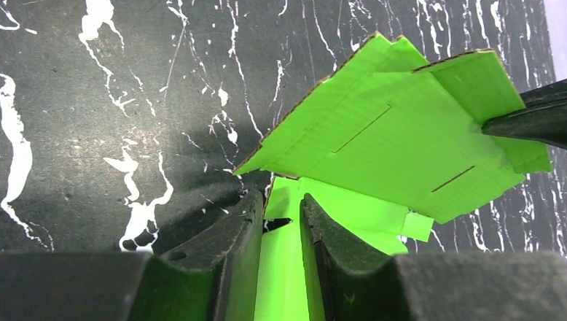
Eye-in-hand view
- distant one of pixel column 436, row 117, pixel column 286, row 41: pixel column 286, row 41
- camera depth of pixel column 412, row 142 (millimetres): 165
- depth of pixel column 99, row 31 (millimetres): 141
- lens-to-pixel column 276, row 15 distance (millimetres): 201
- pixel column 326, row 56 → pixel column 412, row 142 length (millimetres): 94
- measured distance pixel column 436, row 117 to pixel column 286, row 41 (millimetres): 105
